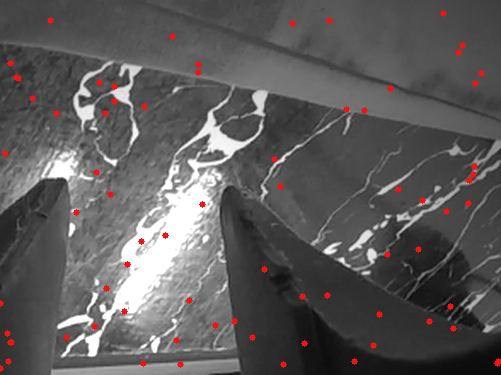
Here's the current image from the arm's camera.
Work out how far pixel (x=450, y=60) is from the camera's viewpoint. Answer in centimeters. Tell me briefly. Maybe 25.2 cm.
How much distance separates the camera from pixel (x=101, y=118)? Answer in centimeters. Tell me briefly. 20.0 cm or so.
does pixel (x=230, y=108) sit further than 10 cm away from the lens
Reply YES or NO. YES.
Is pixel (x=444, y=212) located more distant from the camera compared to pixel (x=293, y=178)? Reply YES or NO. YES.
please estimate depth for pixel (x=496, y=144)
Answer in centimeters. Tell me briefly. Its depth is about 32.5 cm.
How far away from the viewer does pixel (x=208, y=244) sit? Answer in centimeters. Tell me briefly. 27.9 cm from the camera.
